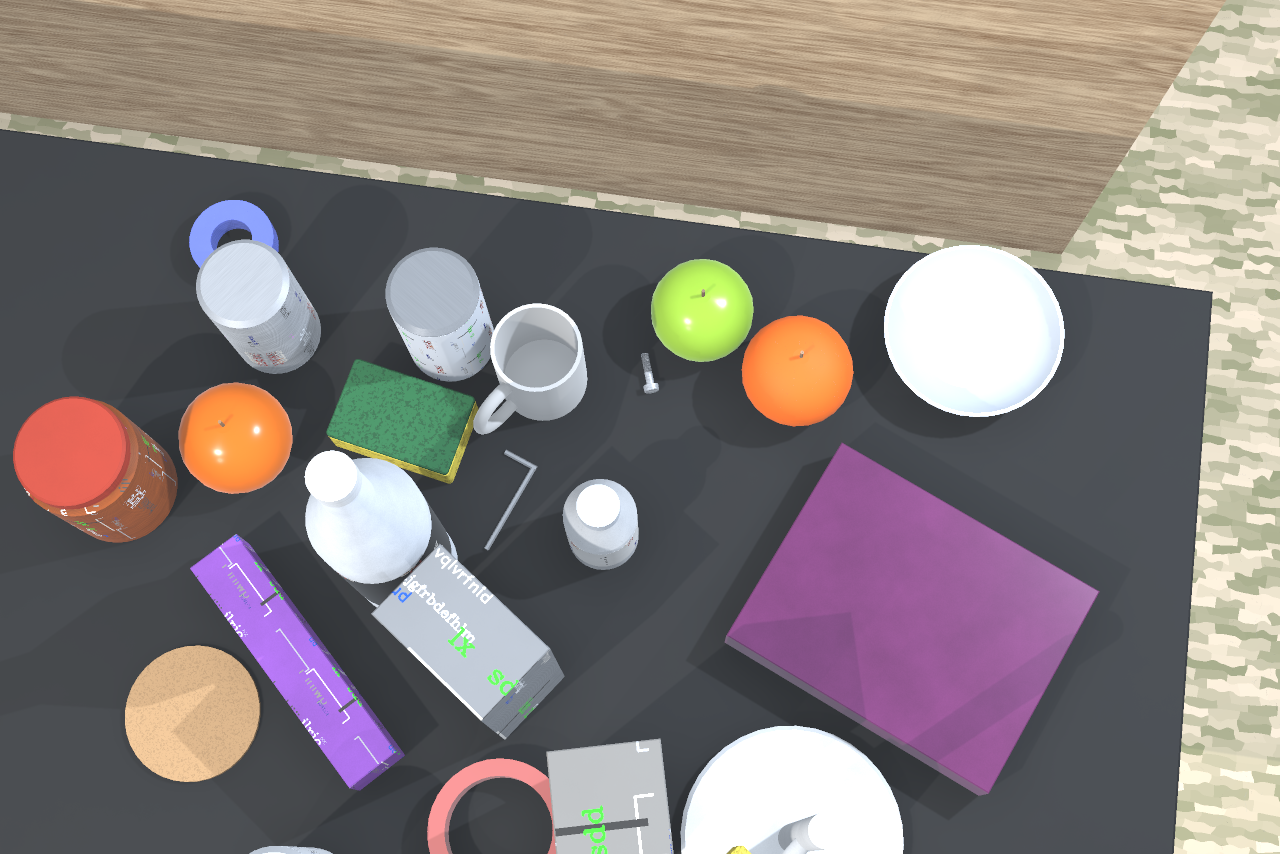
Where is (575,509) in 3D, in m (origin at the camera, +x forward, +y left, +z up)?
(1.192, 0.045, -0.057)

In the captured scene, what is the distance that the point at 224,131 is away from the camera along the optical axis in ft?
6.752

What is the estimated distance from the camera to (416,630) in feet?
3.593

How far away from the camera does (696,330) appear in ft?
4.103

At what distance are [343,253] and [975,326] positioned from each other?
0.491 m

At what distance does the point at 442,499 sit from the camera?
4.223ft

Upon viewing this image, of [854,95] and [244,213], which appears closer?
[244,213]

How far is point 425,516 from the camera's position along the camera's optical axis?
3.610 feet

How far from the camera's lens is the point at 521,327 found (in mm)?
1272

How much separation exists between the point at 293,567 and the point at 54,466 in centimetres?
19.3

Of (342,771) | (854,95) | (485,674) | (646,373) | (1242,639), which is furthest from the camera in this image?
(1242,639)

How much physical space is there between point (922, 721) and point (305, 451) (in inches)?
19.58

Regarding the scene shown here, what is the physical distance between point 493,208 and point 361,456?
0.221 m

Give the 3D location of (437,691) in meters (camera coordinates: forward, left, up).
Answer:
(1.252, 0.148, -0.193)

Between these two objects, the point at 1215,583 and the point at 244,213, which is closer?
the point at 244,213

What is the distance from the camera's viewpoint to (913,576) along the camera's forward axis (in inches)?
48.31

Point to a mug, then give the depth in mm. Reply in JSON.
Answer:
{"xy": [534, 362], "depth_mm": 1308}

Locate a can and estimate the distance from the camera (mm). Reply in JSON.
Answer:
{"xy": [440, 313], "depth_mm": 1195}

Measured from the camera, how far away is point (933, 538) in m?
1.234
